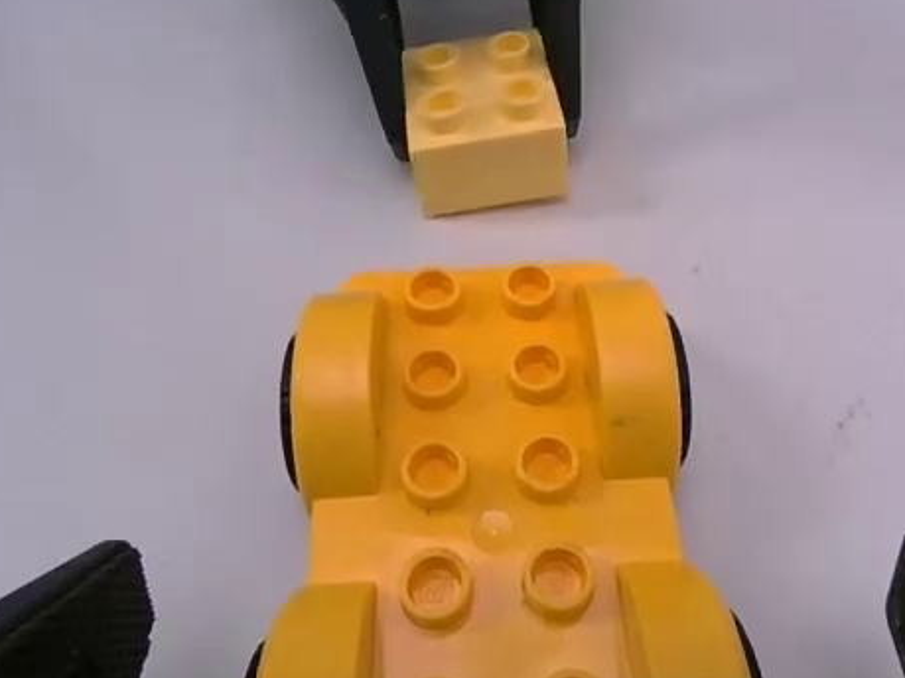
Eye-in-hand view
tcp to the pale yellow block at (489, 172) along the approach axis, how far 3.4 in
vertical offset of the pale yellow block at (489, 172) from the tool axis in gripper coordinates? 1.0 in up
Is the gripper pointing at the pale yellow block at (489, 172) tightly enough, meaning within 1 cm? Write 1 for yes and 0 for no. 0
